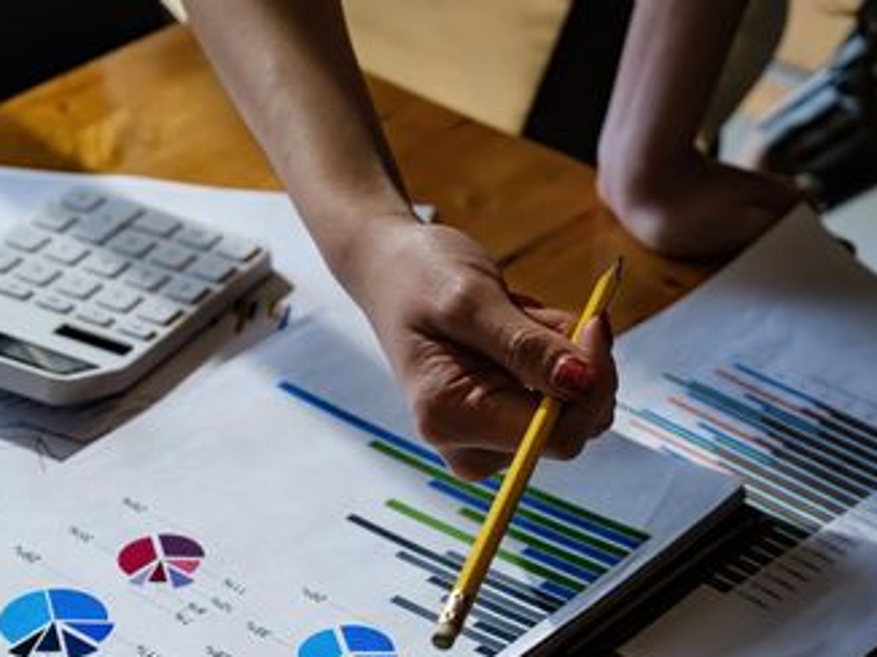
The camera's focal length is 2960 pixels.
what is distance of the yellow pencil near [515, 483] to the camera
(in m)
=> The depth of the yellow pencil near [515, 483] is 1.202 m.
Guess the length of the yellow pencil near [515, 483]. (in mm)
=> End to end, the yellow pencil near [515, 483] spans about 169 mm.
